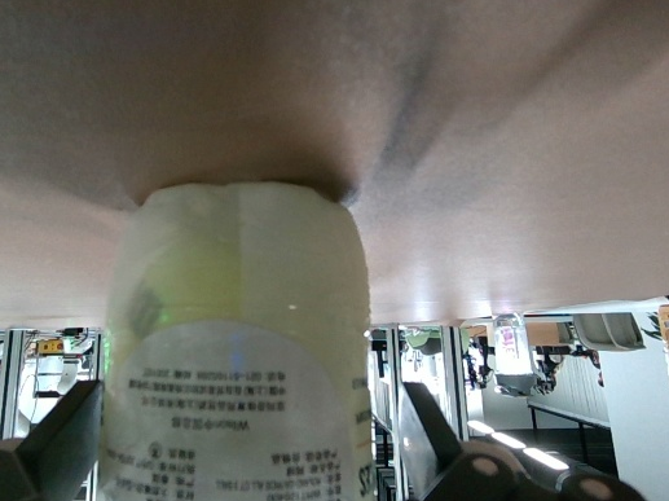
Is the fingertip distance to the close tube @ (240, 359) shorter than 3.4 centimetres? no
